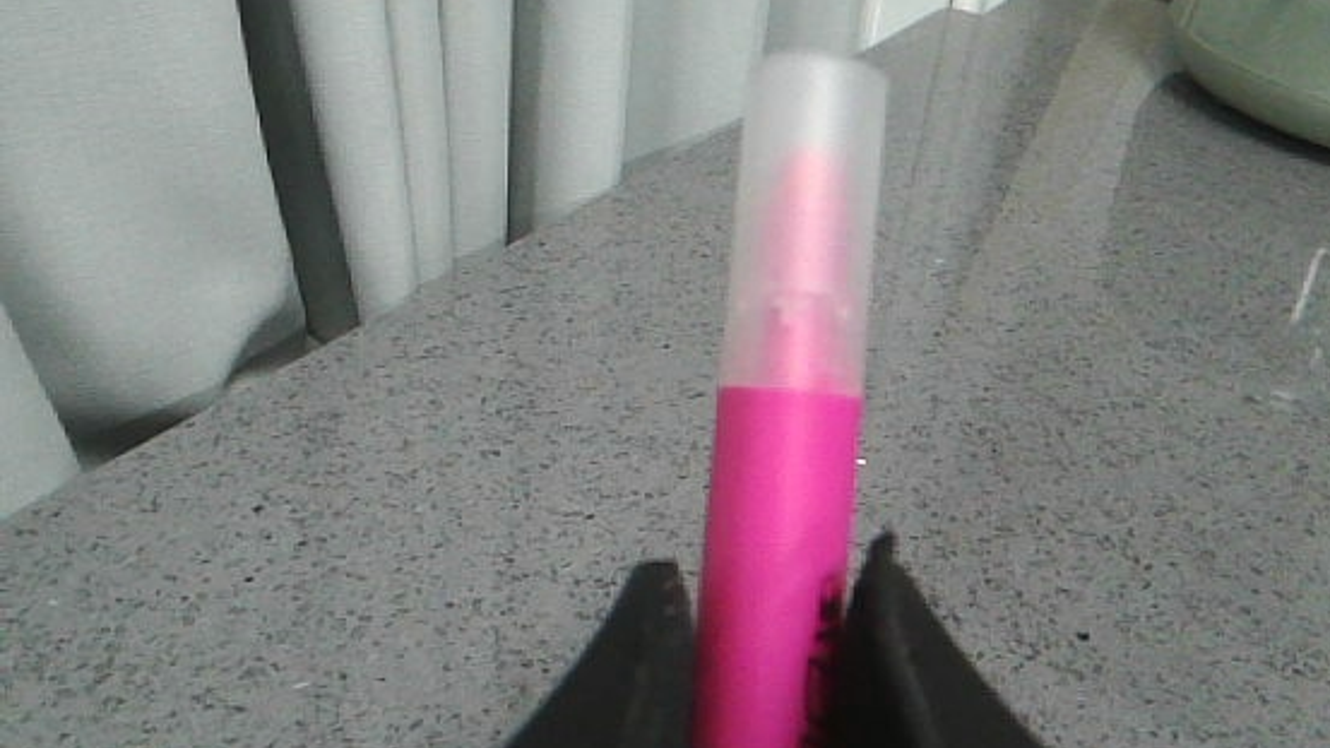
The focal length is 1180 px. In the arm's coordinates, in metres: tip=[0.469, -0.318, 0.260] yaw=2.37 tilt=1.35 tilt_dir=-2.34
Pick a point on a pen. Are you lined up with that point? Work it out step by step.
Pen: at (804, 227)
Where the gripper would land, going straight down: (767, 647)
Gap right in the image ≈ 0.002 m
Gap up in the image ≈ 0.021 m
Image right, in the arm's axes = (cos(yaw), sin(yaw)) = (cos(2.37), sin(2.37)) = (-0.717, 0.697)
Image up, in the arm's axes = (-sin(yaw), cos(yaw)) = (-0.697, -0.717)
Move = gap right · image right + gap up · image up = 0.002 · (-0.717, 0.697) + 0.021 · (-0.697, -0.717) = (-0.016, -0.014) m
Target = tip + move = (0.469, -0.318) + (-0.016, -0.014) = (0.453, -0.332) m
Length of the move = √((-0.016)² + (-0.014)²) = 0.021 m
Lined up (within 0.02 m)? 0.021 ≥ 0.02, so no
